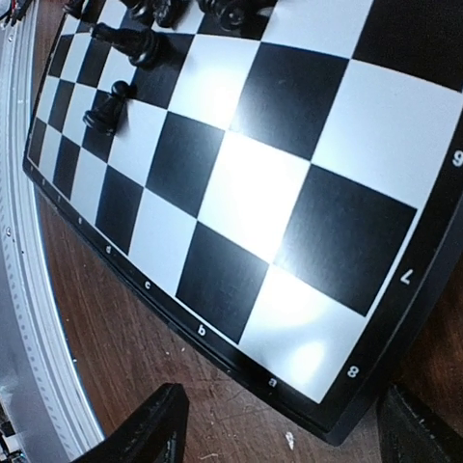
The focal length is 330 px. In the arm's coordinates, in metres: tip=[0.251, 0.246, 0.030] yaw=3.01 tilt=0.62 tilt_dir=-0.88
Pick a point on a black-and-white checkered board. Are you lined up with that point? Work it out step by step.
Black-and-white checkered board: at (262, 182)
Spot straight below the gripper: (291, 395)
Gap right in the picture ≈ -0.008 m
Gap up in the picture ≈ 0.069 m
Picture right, in the arm's axes = (cos(yaw), sin(yaw)) = (cos(3.01), sin(3.01)) = (-0.991, 0.131)
Picture up, in the arm's axes = (-sin(yaw), cos(yaw)) = (-0.131, -0.991)
Move = gap right × picture right + gap up × picture up = -0.008 × (-0.991, 0.131) + 0.069 × (-0.131, -0.991) = (-0.001, -0.069) m
Target = tip + move = (0.251, 0.246) + (-0.001, -0.069) = (0.250, 0.177) m
Length of the move = √((-0.001)² + (-0.069)²) = 0.069 m
Lined up (within 0.02 m)? 0.069 ≥ 0.02, so no
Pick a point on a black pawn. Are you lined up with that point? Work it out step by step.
Black pawn: at (101, 118)
Spot straight below the gripper: (291, 395)
Gap right in the picture ≈ -0.088 m
Gap up in the picture ≈ 0.106 m
Picture right, in the arm's axes = (cos(yaw), sin(yaw)) = (cos(3.01), sin(3.01)) = (-0.991, 0.131)
Picture up, in the arm's axes = (-sin(yaw), cos(yaw)) = (-0.131, -0.991)
Move = gap right × picture right + gap up × picture up = -0.088 × (-0.991, 0.131) + 0.106 × (-0.131, -0.991) = (0.073, -0.117) m
Target = tip + move = (0.251, 0.246) + (0.073, -0.117) = (0.324, 0.129) m
Length of the move = √(0.073² + (-0.117)²) = 0.138 m
Lined up (within 0.02 m)? 0.138 ≥ 0.02, so no
